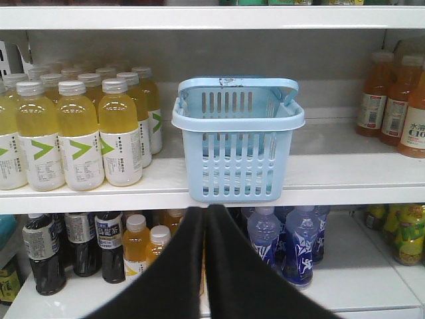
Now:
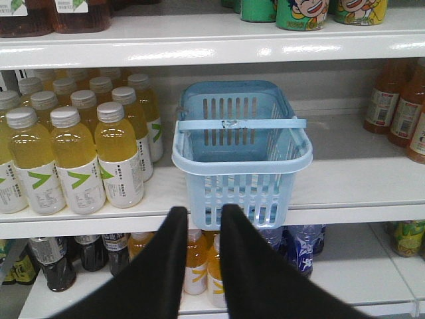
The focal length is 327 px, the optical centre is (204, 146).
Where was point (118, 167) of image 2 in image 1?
[119, 139]
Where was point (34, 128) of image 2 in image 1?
[41, 99]
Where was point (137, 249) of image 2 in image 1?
[133, 244]
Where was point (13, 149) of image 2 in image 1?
[19, 118]
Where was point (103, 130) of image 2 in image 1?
[106, 103]
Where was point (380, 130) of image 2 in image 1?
[372, 133]
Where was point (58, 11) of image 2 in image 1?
out of view
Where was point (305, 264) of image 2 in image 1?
[304, 266]
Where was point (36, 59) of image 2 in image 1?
[52, 20]
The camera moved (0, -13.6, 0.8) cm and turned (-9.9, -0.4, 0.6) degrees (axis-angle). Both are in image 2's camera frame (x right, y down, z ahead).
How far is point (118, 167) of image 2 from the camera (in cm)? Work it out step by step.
In image 1: (119, 139)
Lens distortion: small
With the camera's turn undone = (119, 139) rotated by (9.9, 0.4, -0.6) degrees = (120, 83)
Parallax in y = 83 - 167 = -84 px
Pixels from centre = 83 - 146 = -63 px
Depth = (focal length × move down - pixels from centre × move ahead) / parallax = (327 × (-13.6) - (-63) × 0.8) / (-84) = (-4447.2 - (-50.4)) / (-84) = -4396.8 / (-84) = 52.3 cm
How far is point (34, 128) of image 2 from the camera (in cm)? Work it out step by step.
In image 1: (41, 99)
Lens distortion: small
With the camera's turn undone = (41, 99) rotated by (9.9, 0.4, -0.6) degrees = (36, 41)
Parallax in y = 41 - 128 = -87 px
Pixels from centre = 41 - 146 = -105 px
Depth = (focal length × move down - pixels from centre × move ahead) / parallax = (327 × (-13.6) - (-105) × 0.8) / (-87) = (-4447.2 - (-84)) / (-87) = -4363.2 / (-87) = 50.2 cm
